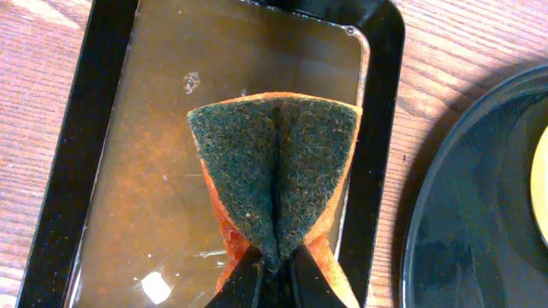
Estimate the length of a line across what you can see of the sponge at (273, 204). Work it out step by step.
Real size ≈ 5.6 cm
Edge pixels: (272, 271), (275, 93)
Apparent size = √((275 - 272)² + (271 - 93)²) = 178 px
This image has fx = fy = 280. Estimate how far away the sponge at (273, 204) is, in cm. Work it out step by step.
Distance from the camera = focal length · real size / apparent size = 280 · 5.6 / 178 = 8.8 cm
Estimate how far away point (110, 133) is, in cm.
18.0
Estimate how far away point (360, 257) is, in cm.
18.0
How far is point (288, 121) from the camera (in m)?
0.09
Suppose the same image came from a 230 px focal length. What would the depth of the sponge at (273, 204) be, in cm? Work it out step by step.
Distance from the camera = focal length · real size / apparent size = 230 · 5.6 / 178 = 7.2 cm
